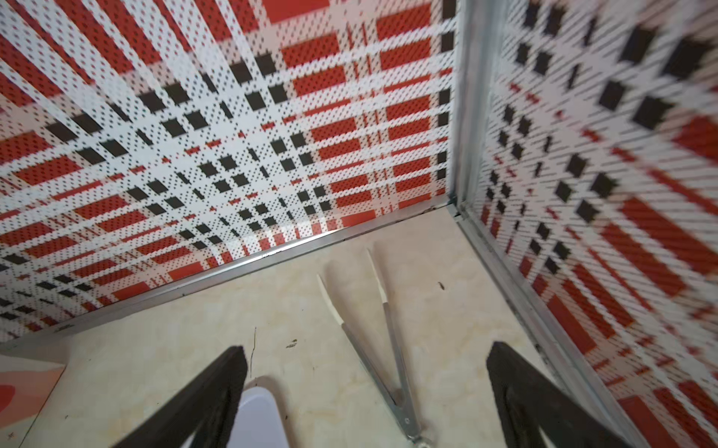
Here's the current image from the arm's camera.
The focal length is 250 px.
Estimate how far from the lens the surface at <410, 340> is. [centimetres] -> 33.0 centimetres
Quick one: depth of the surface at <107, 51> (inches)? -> 10.0 inches
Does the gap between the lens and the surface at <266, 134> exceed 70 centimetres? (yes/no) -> no
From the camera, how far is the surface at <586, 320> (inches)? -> 11.7 inches
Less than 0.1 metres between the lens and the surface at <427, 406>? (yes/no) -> no
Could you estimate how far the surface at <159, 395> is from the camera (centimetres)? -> 34.9 centimetres
